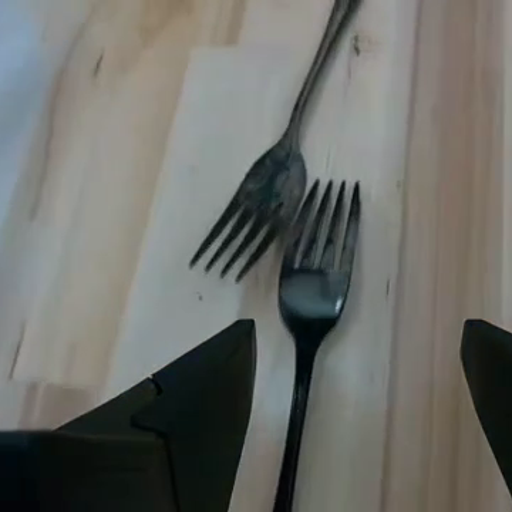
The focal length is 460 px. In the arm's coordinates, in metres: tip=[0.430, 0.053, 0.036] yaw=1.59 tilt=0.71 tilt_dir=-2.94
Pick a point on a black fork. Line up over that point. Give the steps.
Black fork: at (315, 285)
Going straight down, the gripper lands at: (370, 363)
Offset right in the image ~ -0.017 m
Offset up in the image ~ 0.025 m
Image right, in the arm's axes = (cos(yaw), sin(yaw)) = (cos(1.59), sin(1.59)) = (-0.019, 1.000)
Image up, in the arm's axes = (-sin(yaw), cos(yaw)) = (-1.000, -0.019)
Move = offset right * image right + offset up * image up = -0.017 * (-0.019, 1.000) + 0.025 * (-1.000, -0.019) = (-0.025, -0.017) m
Goal = tip + move = (0.430, 0.053) + (-0.025, -0.017) = (0.405, 0.036) m
Length of the move = sqrt((-0.025)**2 + (-0.017)**2) = 0.030 m
Lined up before the move (within 0.02 m)? 0.030 >= 0.02, so no
